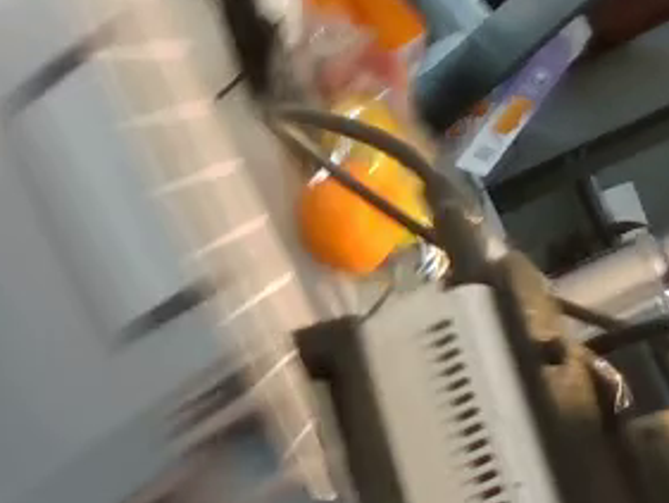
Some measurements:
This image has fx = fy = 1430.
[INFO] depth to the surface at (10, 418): 47.2 cm
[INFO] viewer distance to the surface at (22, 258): 50.5 cm
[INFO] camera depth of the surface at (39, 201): 52.3 cm
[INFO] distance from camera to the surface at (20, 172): 52.1 cm
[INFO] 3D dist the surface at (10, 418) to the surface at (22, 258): 6.3 cm
